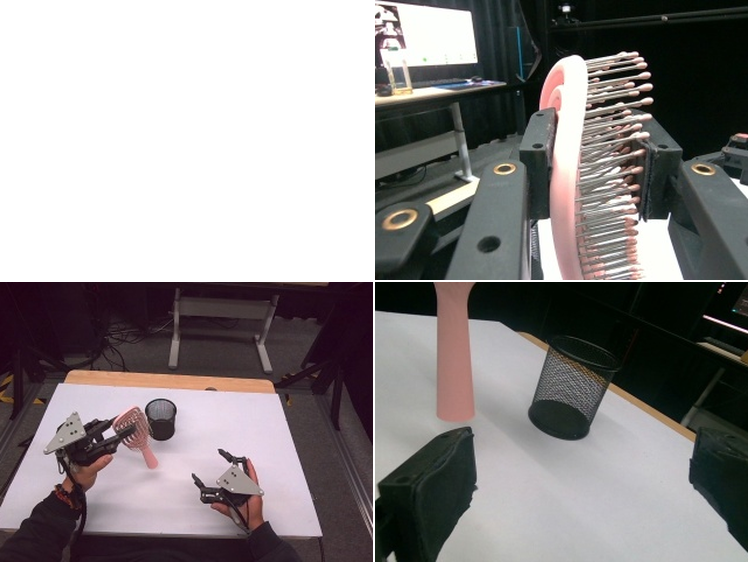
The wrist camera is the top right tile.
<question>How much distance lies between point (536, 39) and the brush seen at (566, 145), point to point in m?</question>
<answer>1.51</answer>
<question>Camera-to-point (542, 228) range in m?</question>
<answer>0.39</answer>
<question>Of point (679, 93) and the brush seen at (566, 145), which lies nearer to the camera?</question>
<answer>brush seen at (566, 145)</answer>
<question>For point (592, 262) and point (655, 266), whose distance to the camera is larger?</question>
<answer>point (655, 266)</answer>
